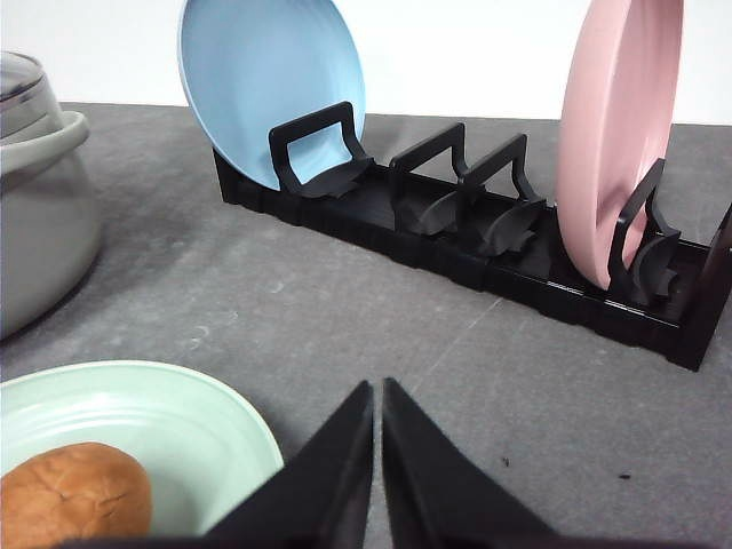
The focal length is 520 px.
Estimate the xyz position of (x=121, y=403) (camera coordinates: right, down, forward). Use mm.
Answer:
(-129, 66, 265)

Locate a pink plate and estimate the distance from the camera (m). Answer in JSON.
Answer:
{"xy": [618, 127], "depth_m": 0.357}

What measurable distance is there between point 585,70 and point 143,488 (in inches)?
10.33

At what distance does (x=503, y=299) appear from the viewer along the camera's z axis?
357 mm

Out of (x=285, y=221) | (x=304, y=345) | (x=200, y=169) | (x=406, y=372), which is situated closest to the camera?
(x=406, y=372)

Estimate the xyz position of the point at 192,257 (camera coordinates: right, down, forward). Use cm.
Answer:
(-14.4, -1.2, 40.8)

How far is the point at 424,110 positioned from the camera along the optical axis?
0.707 metres

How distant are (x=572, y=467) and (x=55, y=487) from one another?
0.702 ft

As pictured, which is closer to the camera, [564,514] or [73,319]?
[564,514]

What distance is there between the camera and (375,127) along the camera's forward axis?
0.667 meters

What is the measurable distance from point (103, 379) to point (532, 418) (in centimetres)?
22.2

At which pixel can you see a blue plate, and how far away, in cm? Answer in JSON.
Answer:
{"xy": [269, 86], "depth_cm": 47.4}

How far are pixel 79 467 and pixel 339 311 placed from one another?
18.7cm

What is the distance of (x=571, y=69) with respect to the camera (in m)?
0.254

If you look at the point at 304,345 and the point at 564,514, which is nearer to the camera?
the point at 564,514

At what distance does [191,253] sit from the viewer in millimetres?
413

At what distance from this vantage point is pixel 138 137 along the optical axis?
0.652 meters

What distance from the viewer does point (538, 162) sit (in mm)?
560

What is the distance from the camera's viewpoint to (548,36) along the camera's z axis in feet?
2.056
